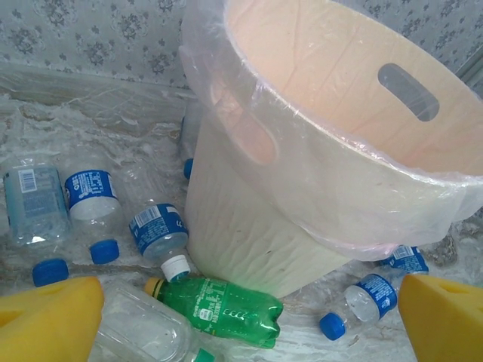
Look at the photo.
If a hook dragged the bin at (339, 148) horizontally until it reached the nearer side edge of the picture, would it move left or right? right
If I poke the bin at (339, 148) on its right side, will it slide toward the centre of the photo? yes
